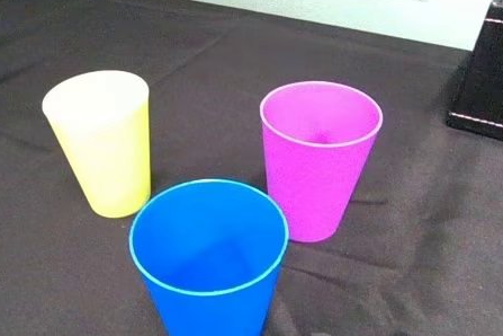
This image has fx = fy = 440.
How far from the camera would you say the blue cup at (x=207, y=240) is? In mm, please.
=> 223 mm.
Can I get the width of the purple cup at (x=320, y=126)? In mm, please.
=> 54 mm.
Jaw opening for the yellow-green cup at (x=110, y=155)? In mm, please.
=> 53 mm.
